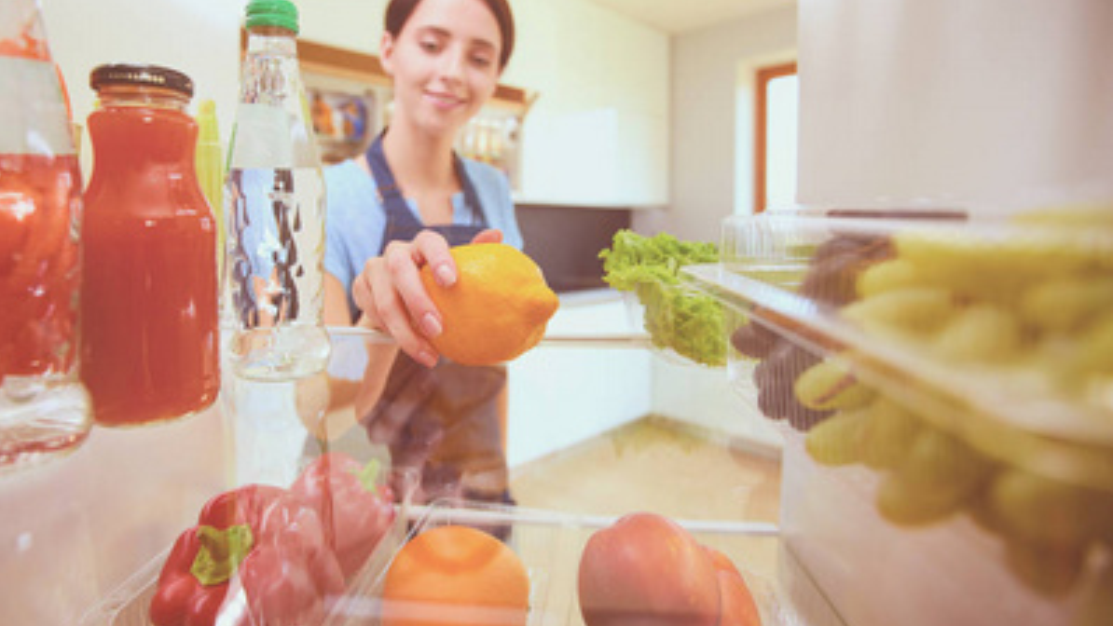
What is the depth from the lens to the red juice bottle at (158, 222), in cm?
33.2
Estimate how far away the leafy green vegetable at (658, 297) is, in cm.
53.2
